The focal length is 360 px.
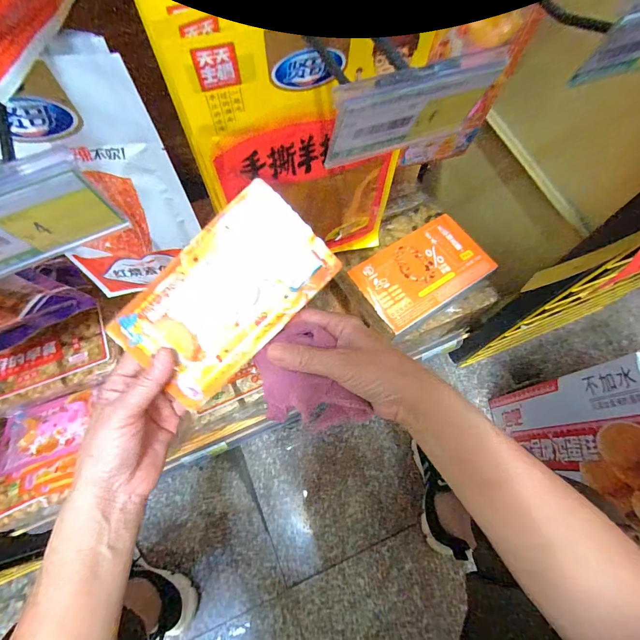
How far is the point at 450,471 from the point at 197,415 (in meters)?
0.41

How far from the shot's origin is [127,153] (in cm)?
25.8

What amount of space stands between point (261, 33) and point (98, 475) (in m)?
0.30

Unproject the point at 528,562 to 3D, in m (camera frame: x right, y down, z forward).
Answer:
(0.146, 0.170, 0.253)

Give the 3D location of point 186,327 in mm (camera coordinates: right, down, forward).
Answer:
(-108, 6, 291)

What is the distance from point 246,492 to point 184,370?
53.1cm

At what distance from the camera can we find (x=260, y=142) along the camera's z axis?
0.28 meters

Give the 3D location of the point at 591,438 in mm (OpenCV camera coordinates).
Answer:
(380, 165, 503)

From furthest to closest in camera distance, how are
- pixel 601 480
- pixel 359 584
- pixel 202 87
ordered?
pixel 359 584 > pixel 601 480 > pixel 202 87

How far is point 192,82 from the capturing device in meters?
0.23

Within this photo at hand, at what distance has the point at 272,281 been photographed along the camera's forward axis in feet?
0.94

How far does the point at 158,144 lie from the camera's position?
0.25m

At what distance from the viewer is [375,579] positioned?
679mm

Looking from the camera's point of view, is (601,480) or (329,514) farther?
(329,514)

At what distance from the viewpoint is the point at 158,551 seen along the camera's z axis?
69.5 cm

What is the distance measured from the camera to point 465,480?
26.5 centimetres

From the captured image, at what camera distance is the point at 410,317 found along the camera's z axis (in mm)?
492

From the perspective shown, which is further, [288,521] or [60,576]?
[288,521]

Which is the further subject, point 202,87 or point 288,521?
point 288,521

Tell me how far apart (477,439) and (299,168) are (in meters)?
0.26

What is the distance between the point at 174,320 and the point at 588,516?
332 millimetres

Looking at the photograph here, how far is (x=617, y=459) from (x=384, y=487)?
1.306 feet

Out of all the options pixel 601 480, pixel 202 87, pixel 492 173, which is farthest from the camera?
pixel 492 173
